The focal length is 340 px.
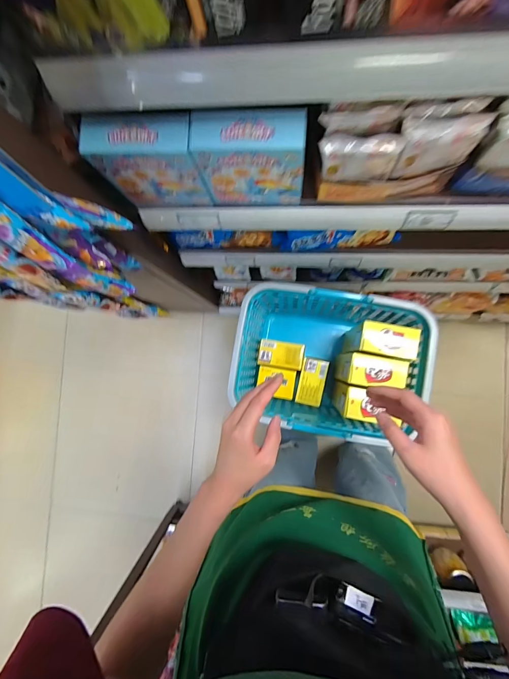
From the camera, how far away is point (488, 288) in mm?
916

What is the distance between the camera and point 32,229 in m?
0.322

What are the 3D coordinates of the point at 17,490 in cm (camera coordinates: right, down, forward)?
(-106.3, 67.7, 154.1)

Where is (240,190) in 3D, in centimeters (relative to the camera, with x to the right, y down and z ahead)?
(-1.9, -19.2, 44.3)

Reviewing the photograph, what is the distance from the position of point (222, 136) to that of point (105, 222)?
0.179 meters

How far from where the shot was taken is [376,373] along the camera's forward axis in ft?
2.135

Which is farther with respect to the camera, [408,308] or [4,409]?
[4,409]

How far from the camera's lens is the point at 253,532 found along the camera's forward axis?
546 mm

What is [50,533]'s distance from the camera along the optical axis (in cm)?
136.3

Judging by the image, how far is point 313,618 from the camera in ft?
1.132

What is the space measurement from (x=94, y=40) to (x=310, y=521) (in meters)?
0.668

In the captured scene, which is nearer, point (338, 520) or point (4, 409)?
point (338, 520)

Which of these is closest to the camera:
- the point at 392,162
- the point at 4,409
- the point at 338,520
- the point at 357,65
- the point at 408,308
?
the point at 357,65

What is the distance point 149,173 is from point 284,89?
0.576ft

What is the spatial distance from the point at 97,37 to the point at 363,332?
0.561 metres

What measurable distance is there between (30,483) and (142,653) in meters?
1.577

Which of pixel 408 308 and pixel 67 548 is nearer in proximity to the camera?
pixel 408 308

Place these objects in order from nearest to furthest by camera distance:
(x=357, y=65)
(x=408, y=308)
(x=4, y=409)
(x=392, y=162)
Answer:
(x=357, y=65), (x=392, y=162), (x=408, y=308), (x=4, y=409)

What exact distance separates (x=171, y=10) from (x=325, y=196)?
0.822 feet

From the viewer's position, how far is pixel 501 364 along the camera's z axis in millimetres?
1269

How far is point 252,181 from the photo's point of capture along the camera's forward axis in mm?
423

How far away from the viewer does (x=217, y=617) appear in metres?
0.421

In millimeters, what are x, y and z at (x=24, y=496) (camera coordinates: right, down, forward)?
(-1043, 711, 1558)
